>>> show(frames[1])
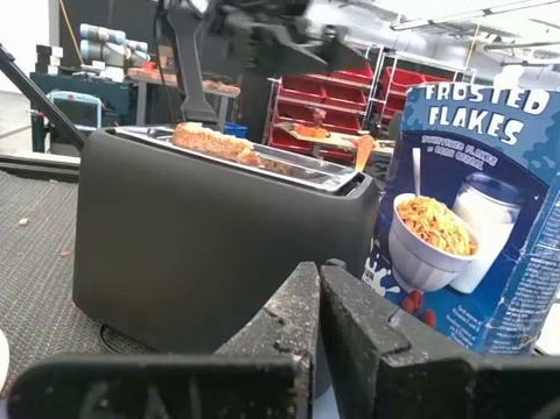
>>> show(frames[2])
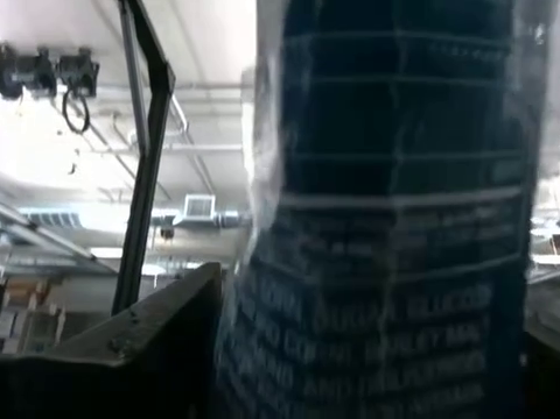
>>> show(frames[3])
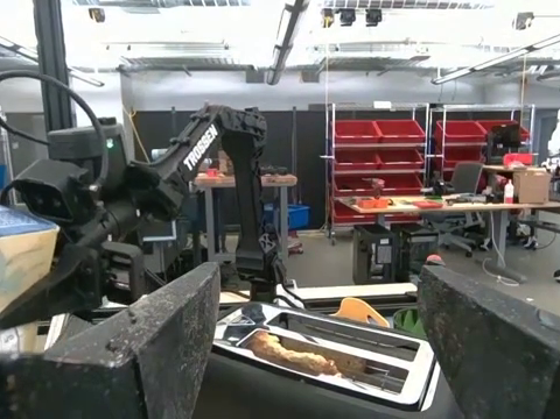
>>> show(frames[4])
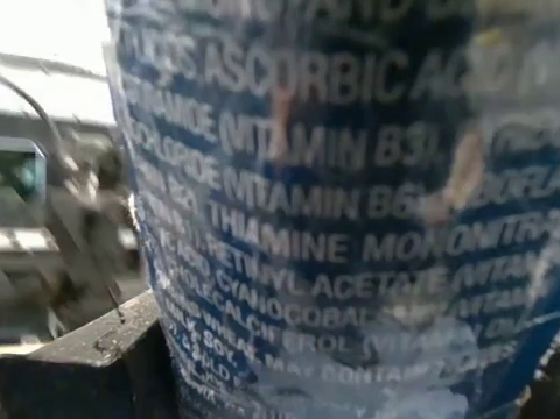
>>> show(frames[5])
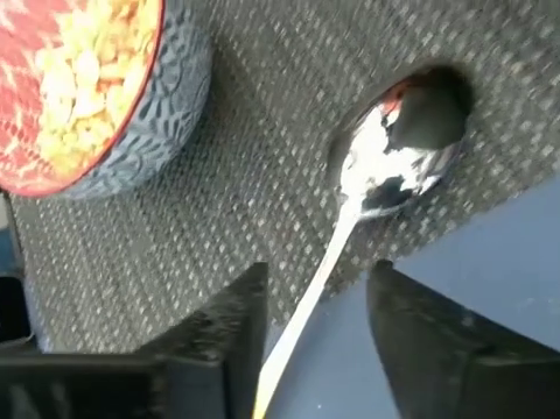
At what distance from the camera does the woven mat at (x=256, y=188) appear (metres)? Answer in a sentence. From the look of it, the woven mat at (x=256, y=188) is 0.16 m from the camera.
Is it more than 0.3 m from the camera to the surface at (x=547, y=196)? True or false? False
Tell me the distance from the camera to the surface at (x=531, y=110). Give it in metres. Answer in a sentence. The z-distance from the camera to the surface at (x=531, y=110) is 0.12 m.
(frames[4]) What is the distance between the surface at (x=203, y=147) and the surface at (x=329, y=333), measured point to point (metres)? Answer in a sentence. Measured in 3D, the distance from the surface at (x=203, y=147) to the surface at (x=329, y=333) is 0.03 m.
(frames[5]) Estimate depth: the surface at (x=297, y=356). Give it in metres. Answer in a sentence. The range from the camera to the surface at (x=297, y=356) is 0.14 m.
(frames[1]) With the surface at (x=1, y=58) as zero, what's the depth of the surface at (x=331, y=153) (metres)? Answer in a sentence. Compared with the surface at (x=1, y=58), the surface at (x=331, y=153) is farther from the lens by 2.33 m.
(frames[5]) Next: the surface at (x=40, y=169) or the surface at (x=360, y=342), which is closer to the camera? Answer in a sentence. Out of the surface at (x=40, y=169) and the surface at (x=360, y=342), closest to the camera is the surface at (x=360, y=342).
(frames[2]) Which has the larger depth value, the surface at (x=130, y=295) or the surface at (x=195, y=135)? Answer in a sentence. Between the surface at (x=130, y=295) and the surface at (x=195, y=135), the one lying at greater depth is the surface at (x=195, y=135).
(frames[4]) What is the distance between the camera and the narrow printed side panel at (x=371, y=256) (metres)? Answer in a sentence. The camera is separated from the narrow printed side panel at (x=371, y=256) by 0.05 m.
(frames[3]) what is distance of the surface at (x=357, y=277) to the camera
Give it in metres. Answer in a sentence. The surface at (x=357, y=277) sits 2.88 m from the camera.
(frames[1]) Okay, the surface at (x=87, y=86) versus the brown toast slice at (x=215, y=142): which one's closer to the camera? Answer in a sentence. Of the surface at (x=87, y=86) and the brown toast slice at (x=215, y=142), the shallower in depth is the brown toast slice at (x=215, y=142).
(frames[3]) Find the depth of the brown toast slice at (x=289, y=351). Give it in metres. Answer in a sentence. The brown toast slice at (x=289, y=351) lies at roughly 0.28 m from the camera.
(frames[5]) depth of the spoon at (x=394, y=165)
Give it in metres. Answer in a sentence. From the lens, the spoon at (x=394, y=165) is about 0.12 m away.
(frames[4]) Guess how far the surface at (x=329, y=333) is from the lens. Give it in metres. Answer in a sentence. Along the camera's viewing axis, the surface at (x=329, y=333) is 0.05 m out.
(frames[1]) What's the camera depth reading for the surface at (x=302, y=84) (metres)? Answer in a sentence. The photo places the surface at (x=302, y=84) at a depth of 3.21 m.
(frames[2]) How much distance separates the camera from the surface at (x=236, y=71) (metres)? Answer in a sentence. The surface at (x=236, y=71) is at a depth of 2.53 m.
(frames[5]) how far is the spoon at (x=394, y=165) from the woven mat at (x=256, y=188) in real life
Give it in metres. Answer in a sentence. The actual distance between the woven mat at (x=256, y=188) and the spoon at (x=394, y=165) is close to 0.06 m.
